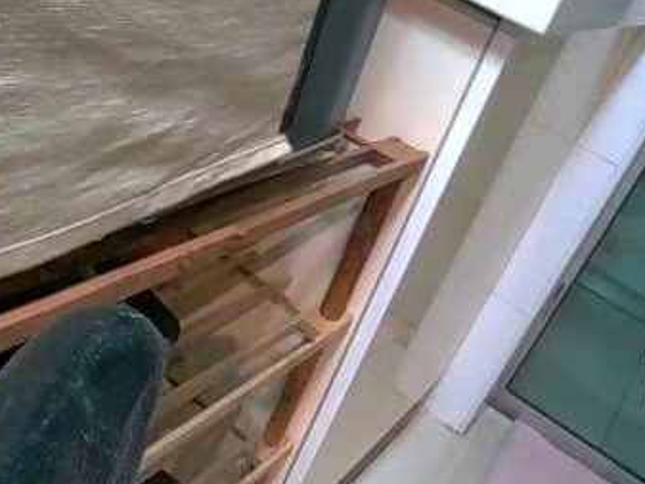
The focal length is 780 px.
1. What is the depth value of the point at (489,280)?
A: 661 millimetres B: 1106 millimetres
B
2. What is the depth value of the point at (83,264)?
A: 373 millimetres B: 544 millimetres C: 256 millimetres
A
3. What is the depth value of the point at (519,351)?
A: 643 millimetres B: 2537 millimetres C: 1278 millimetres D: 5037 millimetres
C
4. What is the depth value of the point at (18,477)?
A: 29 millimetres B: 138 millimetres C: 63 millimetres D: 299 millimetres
C
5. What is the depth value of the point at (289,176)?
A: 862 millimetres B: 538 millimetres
B
